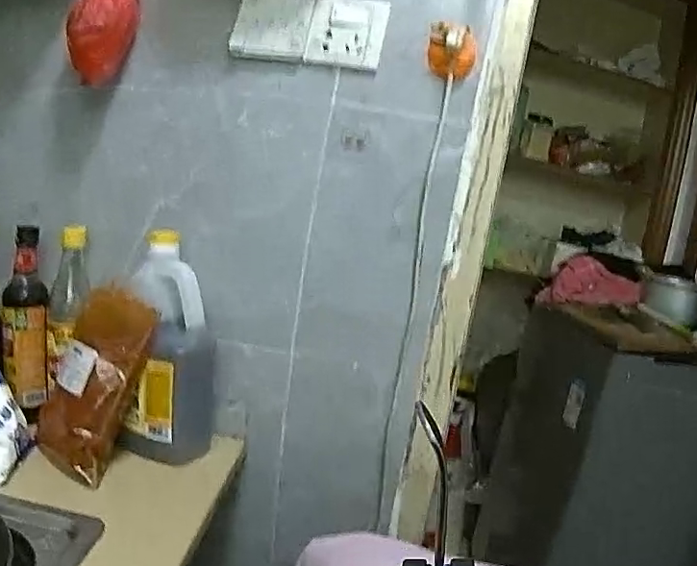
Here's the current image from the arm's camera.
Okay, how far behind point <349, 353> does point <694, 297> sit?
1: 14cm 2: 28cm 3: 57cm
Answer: 3
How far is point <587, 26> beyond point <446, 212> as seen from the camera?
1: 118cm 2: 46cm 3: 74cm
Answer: 1
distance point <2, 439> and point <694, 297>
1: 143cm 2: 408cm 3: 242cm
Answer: 1
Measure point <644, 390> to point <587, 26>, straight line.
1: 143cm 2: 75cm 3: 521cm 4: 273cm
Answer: 1
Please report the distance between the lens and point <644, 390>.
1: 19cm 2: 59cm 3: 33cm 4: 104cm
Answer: 4
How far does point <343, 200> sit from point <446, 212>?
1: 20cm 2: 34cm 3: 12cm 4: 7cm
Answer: 3
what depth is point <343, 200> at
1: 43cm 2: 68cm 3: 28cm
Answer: 2
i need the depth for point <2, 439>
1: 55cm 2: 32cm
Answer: 1
